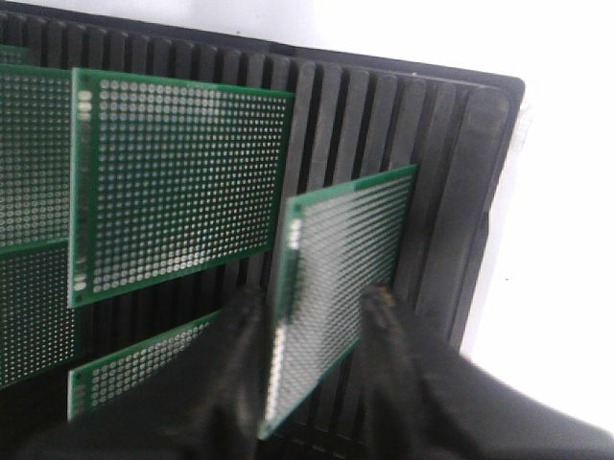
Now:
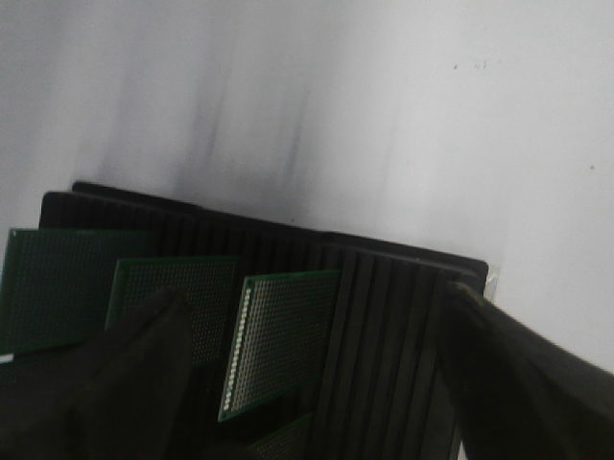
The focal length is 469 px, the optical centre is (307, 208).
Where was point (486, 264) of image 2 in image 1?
[523, 83]
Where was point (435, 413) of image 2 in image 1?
[425, 291]
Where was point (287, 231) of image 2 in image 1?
[223, 43]
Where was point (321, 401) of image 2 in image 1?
[270, 275]
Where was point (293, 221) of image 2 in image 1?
[238, 34]
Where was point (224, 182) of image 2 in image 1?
out of view
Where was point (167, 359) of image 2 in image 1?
on the gripper
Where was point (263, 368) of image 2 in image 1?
[148, 225]
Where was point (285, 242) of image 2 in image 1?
[210, 52]
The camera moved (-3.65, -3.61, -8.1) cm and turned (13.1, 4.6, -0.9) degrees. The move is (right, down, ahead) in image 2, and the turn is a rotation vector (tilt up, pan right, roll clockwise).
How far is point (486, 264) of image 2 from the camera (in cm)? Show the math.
In image 1: (523, 83)
Lens distortion: small
Corrected for the turn = (523, 83) rotated by (-13.1, -4.6, 0.9) degrees = (474, 198)
Parallax in y = 198 - 264 = -66 px
Pixels from centre = 198 - 208 = -10 px
Depth = (focal length * move down - pixels from centre * move ahead) / parallax = (469 * (-3.61) - (-10) * (-8.1)) / (-66) = (-1693.09 - 81) / (-66) = -1774.09 / (-66) = 26.9 cm
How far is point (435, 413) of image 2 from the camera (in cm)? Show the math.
In image 1: (425, 291)
Lens distortion: small
Corrected for the turn = (425, 291) rotated by (-13.1, -4.6, 0.9) degrees = (390, 408)
Parallax in x = 390 - 435 = -45 px
Pixels from centre = 390 - 307 = 83 px
Depth = (focal length * move right - pixels from centre * move ahead) / parallax = (469 * (-3.65) - 83 * (-8.1)) / (-45) = (-1711.85 - (-672.3)) / (-45) = -1039.55 / (-45) = 23.1 cm
